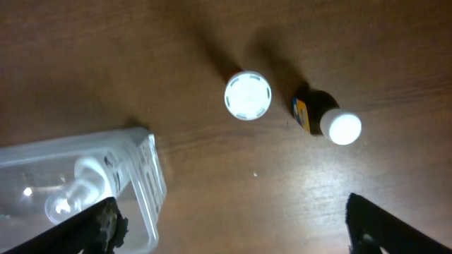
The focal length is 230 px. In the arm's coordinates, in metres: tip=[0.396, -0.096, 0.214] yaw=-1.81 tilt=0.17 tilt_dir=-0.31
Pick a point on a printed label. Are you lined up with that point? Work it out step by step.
Printed label: pixel (300, 110)
Spot straight below the gripper: (223, 109)
Offset right in the picture ≈ 0.091 m
Offset up in the picture ≈ 0.008 m
Picture right, in the arm's axes = (cos(yaw), sin(yaw)) = (cos(-1.81), sin(-1.81)) = (-0.237, -0.972)
Picture up, in the arm's axes = (-sin(yaw), cos(yaw)) = (0.972, -0.237)
Move = offset right × picture right + offset up × picture up = 0.091 × (-0.237, -0.972) + 0.008 × (0.972, -0.237) = (-0.014, -0.090) m
Target = tip + move = (0.396, -0.096) + (-0.014, -0.090) = (0.382, -0.186) m
Length of the move = √((-0.014)² + (-0.090)²) = 0.091 m
Lined up (within 0.02 m)? 0.091 ≥ 0.02, so no
